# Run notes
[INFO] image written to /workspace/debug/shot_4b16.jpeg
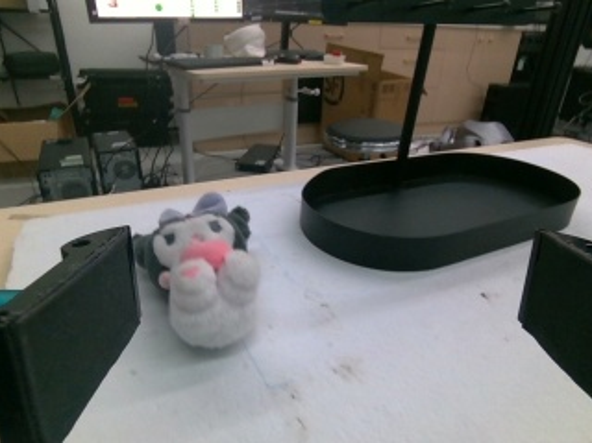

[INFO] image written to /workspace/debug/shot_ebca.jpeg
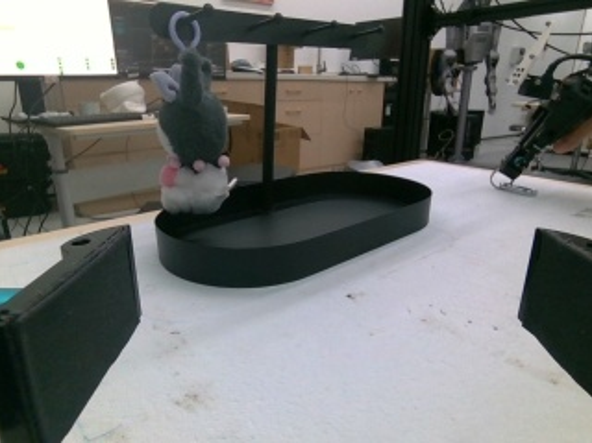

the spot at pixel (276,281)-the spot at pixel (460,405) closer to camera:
the spot at pixel (460,405)
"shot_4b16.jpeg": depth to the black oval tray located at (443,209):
40.5 cm
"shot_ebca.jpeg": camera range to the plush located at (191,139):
31.1 cm
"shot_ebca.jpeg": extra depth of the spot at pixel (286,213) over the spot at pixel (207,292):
16.3 cm
